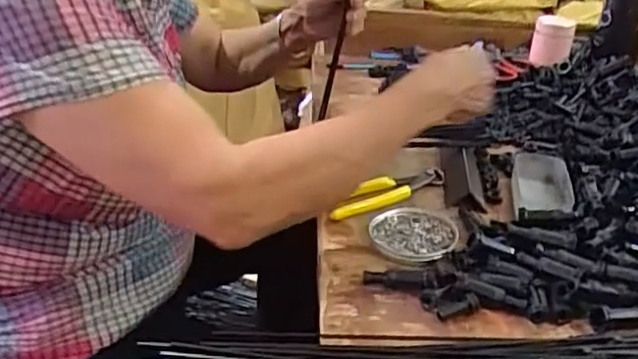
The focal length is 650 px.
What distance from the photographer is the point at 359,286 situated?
60.6 centimetres

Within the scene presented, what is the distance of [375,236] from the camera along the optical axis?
677 mm

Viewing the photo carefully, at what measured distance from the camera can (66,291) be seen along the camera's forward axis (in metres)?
0.725

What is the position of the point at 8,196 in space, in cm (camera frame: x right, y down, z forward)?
(-30.2, 1.7, 67.4)

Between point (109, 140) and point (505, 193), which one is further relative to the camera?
point (505, 193)

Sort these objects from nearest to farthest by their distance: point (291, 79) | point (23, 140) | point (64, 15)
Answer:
1. point (64, 15)
2. point (23, 140)
3. point (291, 79)

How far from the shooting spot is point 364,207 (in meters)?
0.719

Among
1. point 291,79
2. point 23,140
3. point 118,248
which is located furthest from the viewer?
point 291,79

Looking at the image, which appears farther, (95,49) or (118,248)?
(118,248)

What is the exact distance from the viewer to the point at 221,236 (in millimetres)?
592

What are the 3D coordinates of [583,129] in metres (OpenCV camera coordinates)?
(0.365, -0.069, 0.872)

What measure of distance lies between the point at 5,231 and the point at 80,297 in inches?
4.09

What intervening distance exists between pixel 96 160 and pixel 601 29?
89.2 centimetres

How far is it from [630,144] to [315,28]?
427mm

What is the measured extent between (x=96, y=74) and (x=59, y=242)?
22.9 centimetres

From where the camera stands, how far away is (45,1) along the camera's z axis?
566mm

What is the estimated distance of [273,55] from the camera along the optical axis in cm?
93.8

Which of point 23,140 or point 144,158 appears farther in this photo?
point 23,140

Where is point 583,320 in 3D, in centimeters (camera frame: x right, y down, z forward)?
(23.7, 12.6, 56.2)

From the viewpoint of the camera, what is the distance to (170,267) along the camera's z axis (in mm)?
816

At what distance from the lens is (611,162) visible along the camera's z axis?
2.428ft

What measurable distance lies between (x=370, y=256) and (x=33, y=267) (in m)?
0.349

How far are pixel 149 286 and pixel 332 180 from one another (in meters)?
0.323
